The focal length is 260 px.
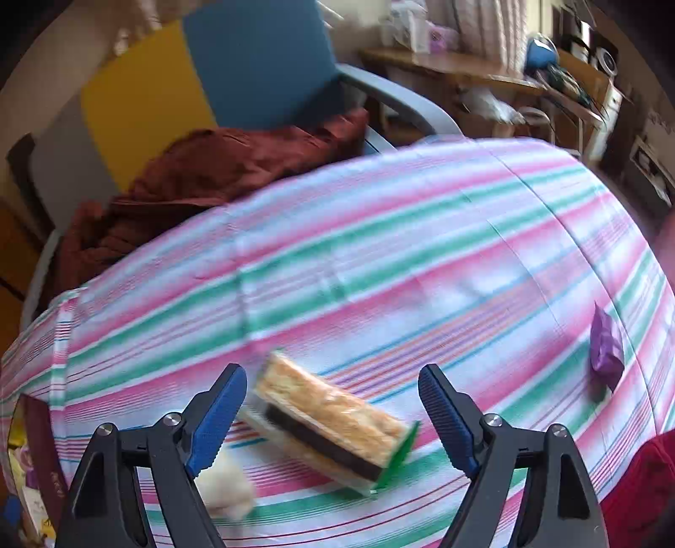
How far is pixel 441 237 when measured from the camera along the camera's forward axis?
8.06 inches

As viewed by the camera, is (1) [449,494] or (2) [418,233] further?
(2) [418,233]

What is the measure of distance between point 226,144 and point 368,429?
0.39 metres

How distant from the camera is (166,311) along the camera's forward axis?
21.1cm

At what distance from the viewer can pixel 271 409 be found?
0.461 ft

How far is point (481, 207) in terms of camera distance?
0.22 metres

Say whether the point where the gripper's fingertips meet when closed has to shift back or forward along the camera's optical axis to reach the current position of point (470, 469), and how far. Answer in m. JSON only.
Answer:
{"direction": "back", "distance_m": 0.073}

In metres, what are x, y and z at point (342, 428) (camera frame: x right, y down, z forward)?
(0.006, 0.075, 0.131)

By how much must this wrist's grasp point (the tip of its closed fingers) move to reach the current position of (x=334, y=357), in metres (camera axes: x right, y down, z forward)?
(0.001, 0.006, 0.042)

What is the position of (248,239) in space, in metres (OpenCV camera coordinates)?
(-0.079, -0.052, 0.235)

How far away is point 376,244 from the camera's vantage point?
21.1 cm

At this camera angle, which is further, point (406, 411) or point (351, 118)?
point (351, 118)

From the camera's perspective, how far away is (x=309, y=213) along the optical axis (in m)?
0.24

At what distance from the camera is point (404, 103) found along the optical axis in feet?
1.23

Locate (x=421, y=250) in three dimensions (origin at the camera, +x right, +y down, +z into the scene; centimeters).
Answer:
(7.3, -3.6, 20.2)

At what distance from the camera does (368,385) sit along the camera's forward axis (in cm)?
15.9

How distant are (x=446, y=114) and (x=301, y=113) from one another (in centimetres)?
43.7

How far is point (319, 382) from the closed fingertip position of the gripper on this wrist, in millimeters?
27

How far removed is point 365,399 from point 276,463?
0.07m

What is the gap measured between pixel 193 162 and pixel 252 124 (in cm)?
40.2

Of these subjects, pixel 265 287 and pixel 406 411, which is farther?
pixel 265 287

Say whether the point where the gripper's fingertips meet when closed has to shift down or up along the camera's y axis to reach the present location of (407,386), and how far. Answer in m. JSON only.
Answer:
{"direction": "down", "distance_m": 0.023}

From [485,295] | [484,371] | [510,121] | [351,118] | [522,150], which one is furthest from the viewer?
[510,121]

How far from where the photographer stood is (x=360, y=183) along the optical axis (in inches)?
9.88

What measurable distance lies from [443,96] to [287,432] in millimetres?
779

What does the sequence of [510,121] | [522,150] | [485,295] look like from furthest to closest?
[510,121] → [522,150] → [485,295]

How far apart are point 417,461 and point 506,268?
16.4 centimetres
